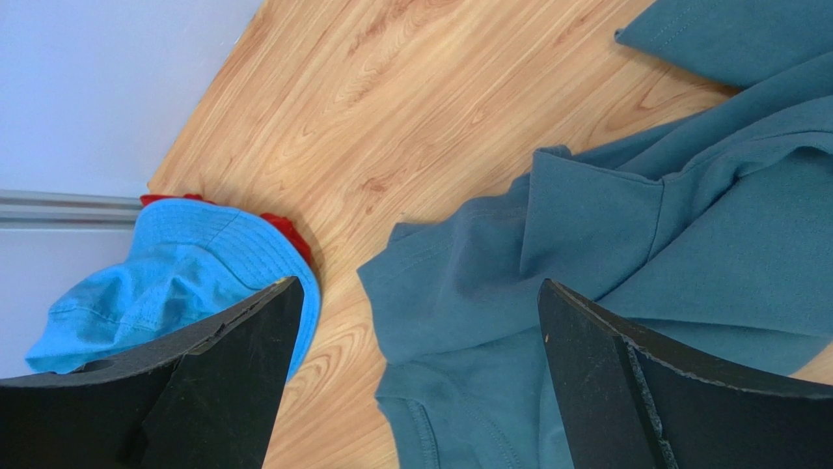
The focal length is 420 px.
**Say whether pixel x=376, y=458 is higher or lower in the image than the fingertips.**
In the image, pixel x=376, y=458 appears lower than the fingertips.

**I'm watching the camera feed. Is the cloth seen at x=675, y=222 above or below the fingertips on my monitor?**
In the photo, the cloth seen at x=675, y=222 is above the fingertips.

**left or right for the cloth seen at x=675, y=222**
Should be right.

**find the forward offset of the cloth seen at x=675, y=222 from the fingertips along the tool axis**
0.057 metres from the fingertips.

